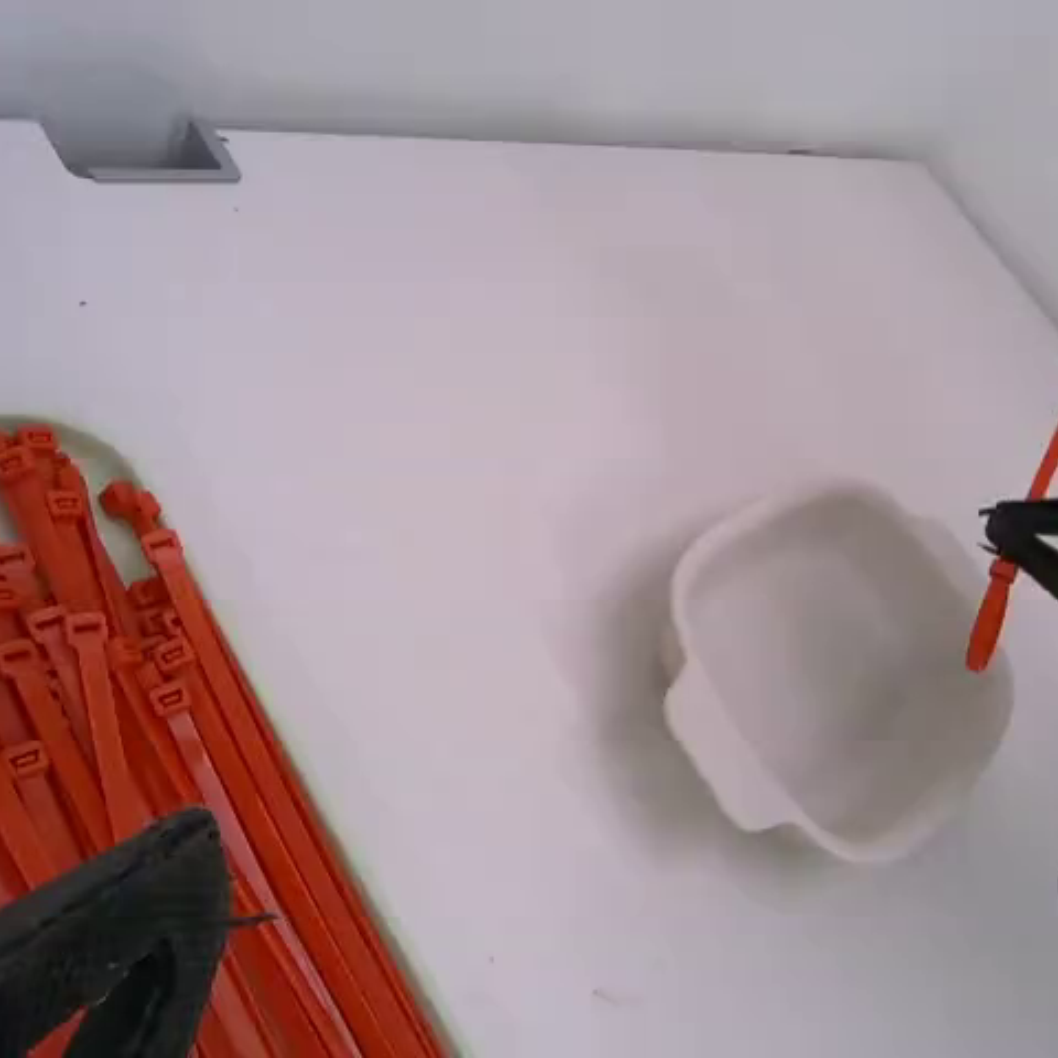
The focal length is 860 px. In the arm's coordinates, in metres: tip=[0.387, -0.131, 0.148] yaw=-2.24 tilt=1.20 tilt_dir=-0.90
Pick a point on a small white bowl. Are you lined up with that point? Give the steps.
Small white bowl: pixel (825, 664)
Where the gripper would land if lowered vertically: below the image
Gap right in the image ≈ 0.204 m
Gap up in the image ≈ 0.179 m
Image right, in the arm's axes = (cos(yaw), sin(yaw)) = (cos(-2.24), sin(-2.24)) = (-0.620, -0.784)
Image up, in the arm's axes = (-sin(yaw), cos(yaw)) = (0.784, -0.620)
Move = gap right * image right + gap up * image up = 0.204 * (-0.620, -0.784) + 0.179 * (0.784, -0.620) = (0.014, -0.271) m
New position = tip + move = (0.387, -0.131) + (0.014, -0.271) = (0.401, -0.402) m
Length of the move = sqrt(0.014^2 + (-0.271)^2) = 0.271 m
Lined up (within 0.02 m)? 0.271 >= 0.02, so no
